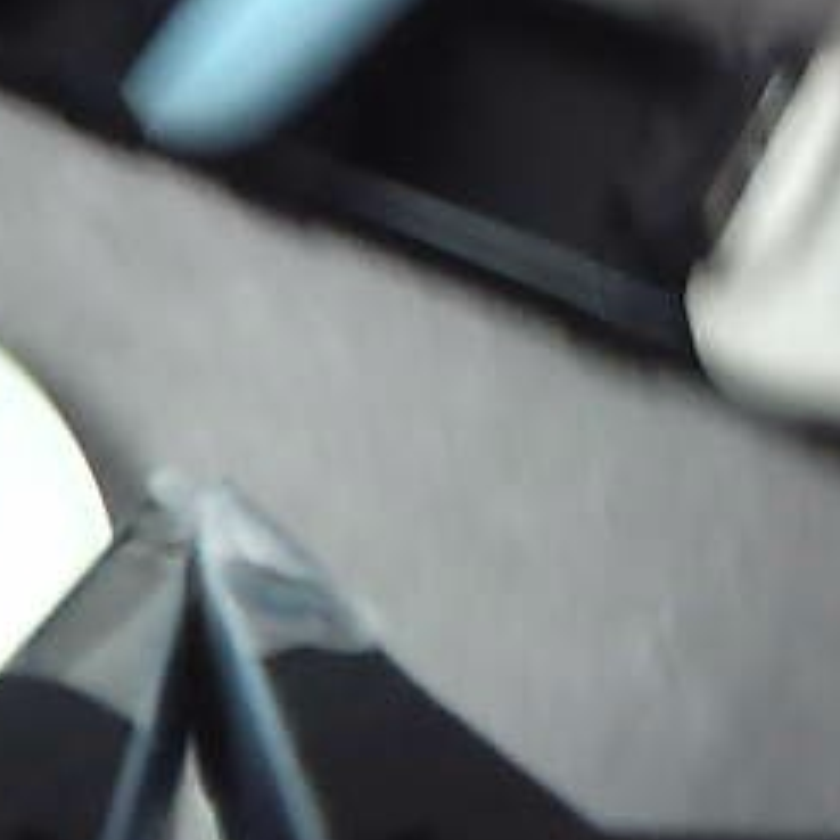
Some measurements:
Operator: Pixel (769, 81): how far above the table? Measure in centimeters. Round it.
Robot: It's 3 cm up.
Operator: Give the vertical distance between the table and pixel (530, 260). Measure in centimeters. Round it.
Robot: It's 2 cm up.
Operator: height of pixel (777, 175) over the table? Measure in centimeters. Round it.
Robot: It's 2 cm up.
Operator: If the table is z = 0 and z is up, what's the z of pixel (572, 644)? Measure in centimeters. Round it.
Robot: Its height is 0 cm.
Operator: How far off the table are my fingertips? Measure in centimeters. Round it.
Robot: I'd estimate 22 cm.
